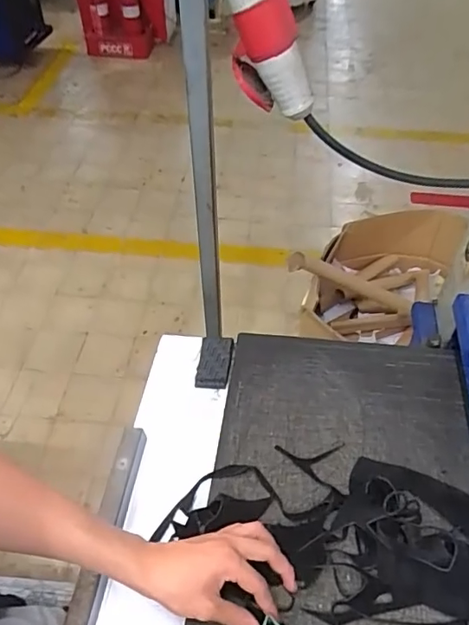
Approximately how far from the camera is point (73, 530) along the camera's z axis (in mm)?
453

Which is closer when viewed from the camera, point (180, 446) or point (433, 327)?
point (180, 446)

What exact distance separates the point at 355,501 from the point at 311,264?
82.6 cm

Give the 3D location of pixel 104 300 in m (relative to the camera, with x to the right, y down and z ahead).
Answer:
(-0.551, -0.047, 2.157)

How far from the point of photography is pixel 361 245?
1.64 m

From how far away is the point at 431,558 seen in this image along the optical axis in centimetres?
48.0

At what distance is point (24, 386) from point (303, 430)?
5.115 ft

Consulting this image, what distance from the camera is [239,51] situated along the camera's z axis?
0.63 m

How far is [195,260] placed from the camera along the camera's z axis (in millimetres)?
2208

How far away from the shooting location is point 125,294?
2167 millimetres

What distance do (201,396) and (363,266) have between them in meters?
1.13

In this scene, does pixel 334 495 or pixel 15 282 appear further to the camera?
pixel 15 282

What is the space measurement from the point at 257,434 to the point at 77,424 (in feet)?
4.33

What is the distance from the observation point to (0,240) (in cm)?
238.2

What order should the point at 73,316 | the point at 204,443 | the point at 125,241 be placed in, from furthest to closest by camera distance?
the point at 125,241 → the point at 73,316 → the point at 204,443

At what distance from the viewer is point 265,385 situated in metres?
0.69

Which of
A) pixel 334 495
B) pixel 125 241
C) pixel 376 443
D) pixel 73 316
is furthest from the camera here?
pixel 125 241

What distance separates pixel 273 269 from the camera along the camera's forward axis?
7.215ft

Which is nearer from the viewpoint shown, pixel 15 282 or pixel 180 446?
pixel 180 446

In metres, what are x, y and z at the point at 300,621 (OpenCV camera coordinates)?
(0.065, 0.307, 0.490)

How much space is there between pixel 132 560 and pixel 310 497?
210 mm

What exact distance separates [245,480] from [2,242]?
2.17m

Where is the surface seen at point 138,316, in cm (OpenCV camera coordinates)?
(-39.6, 1.9, 210.6)
